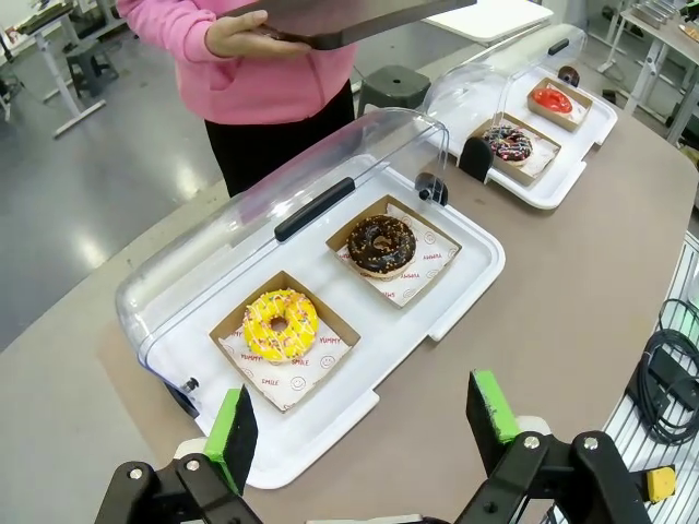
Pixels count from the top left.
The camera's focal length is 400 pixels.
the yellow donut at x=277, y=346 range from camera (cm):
46
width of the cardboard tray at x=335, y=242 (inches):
6
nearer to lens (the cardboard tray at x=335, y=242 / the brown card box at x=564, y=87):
cardboard tray
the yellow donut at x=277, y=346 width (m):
0.09
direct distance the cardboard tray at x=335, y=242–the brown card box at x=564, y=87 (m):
0.69
